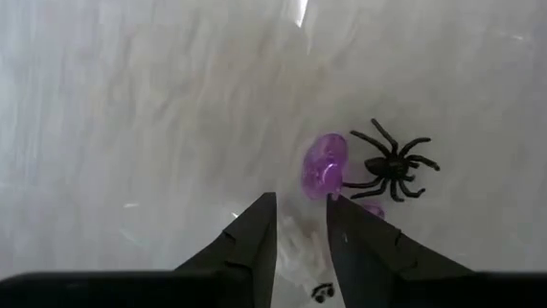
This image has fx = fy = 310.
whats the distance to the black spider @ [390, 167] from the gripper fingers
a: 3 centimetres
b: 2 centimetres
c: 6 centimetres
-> a
